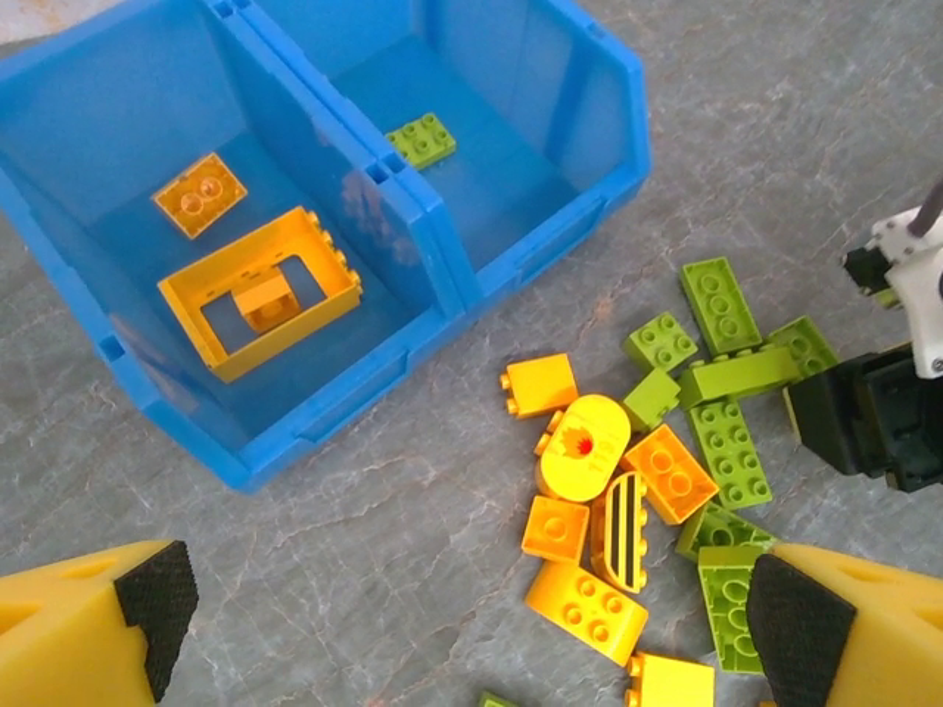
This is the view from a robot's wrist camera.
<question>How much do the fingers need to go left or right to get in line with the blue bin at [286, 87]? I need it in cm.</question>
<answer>Left by 9.6 cm</answer>
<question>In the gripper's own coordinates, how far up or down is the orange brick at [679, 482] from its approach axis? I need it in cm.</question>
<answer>Down by 13.8 cm</answer>
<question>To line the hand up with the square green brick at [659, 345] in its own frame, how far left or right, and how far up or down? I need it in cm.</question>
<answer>Right by 11.6 cm, down by 8.0 cm</answer>
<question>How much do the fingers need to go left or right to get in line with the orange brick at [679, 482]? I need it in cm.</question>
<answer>Right by 12.0 cm</answer>
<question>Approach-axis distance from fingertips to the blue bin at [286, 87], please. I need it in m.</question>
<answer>0.256 m</answer>
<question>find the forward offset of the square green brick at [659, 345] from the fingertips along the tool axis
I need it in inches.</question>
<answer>10.2 in</answer>
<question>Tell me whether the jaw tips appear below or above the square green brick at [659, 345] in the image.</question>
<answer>Below</answer>
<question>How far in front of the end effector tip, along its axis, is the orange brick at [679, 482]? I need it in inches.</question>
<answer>7.9 in</answer>
